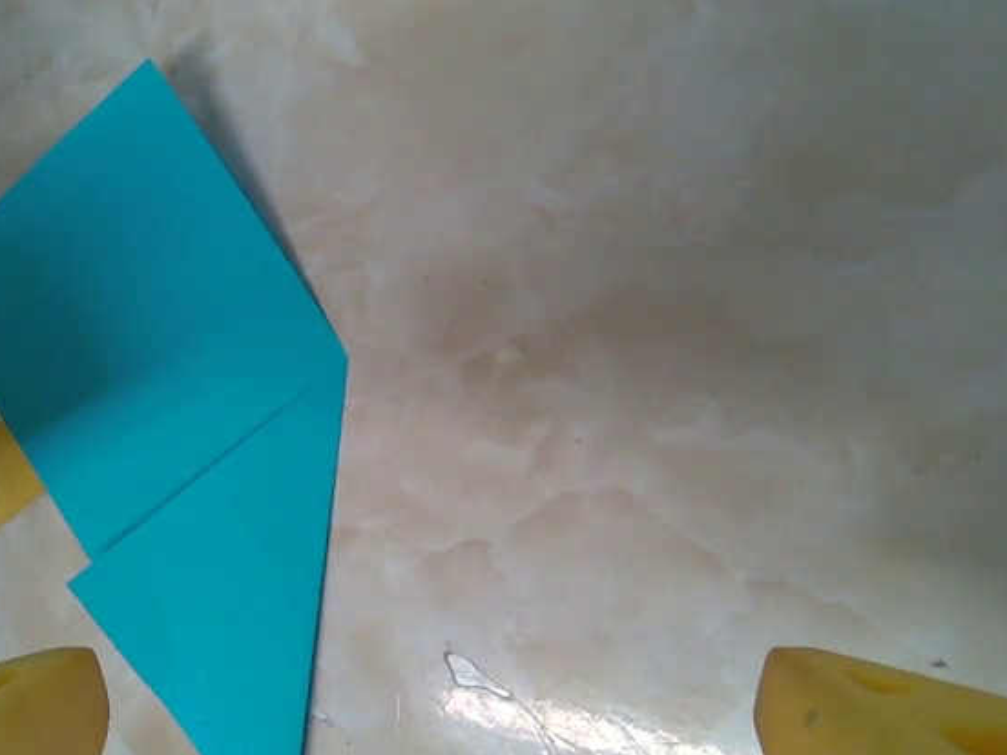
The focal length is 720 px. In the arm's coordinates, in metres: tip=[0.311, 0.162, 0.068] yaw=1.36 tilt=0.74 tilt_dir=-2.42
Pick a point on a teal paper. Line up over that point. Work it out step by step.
Teal paper: at (155, 352)
Spot straight below the gripper: (606, 585)
Gap right in the image ≈ -0.118 m
Gap up in the image ≈ 0.048 m
Image right, in the arm's axes = (cos(yaw), sin(yaw)) = (cos(1.36), sin(1.36)) = (0.209, 0.978)
Image up, in the arm's axes = (-sin(yaw), cos(yaw)) = (-0.978, 0.209)
Move = gap right × image right + gap up × image up = -0.118 × (0.209, 0.978) + 0.048 × (-0.978, 0.209) = (-0.072, -0.105) m
Target = tip + move = (0.311, 0.162) + (-0.072, -0.105) = (0.239, 0.057) m
Length of the move = √((-0.072)² + (-0.105)²) = 0.127 m
Lined up before the move (within 0.02 m)? 0.127 ≥ 0.02, so no
